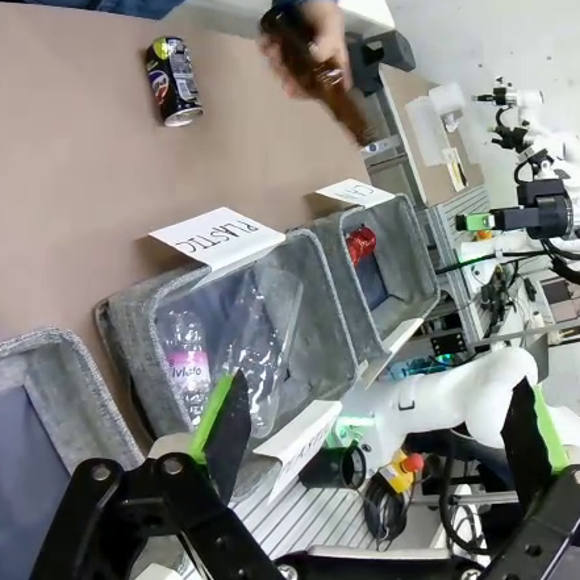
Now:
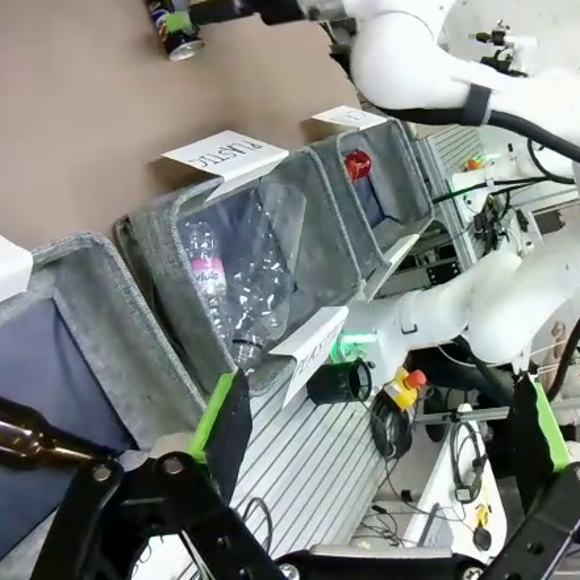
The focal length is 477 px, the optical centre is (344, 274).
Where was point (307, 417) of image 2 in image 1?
[297, 499]
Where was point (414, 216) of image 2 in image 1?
[419, 296]
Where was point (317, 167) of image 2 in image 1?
[317, 251]
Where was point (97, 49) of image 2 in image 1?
[87, 112]
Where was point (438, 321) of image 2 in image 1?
[438, 406]
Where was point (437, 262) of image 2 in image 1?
[442, 331]
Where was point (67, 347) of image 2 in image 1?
[39, 437]
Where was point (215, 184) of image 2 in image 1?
[201, 274]
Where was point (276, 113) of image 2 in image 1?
[278, 186]
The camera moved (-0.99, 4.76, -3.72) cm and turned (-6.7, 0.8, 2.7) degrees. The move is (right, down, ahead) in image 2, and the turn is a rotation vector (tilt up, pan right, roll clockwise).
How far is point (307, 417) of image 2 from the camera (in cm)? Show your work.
Match in image 1: (297, 499)
Lens distortion: too large to triangulate
Estimated depth ≈ 87.5 cm
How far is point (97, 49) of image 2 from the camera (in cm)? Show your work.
Match in image 1: (87, 112)
Lens distortion: too large to triangulate
Estimated depth ≈ 47.0 cm
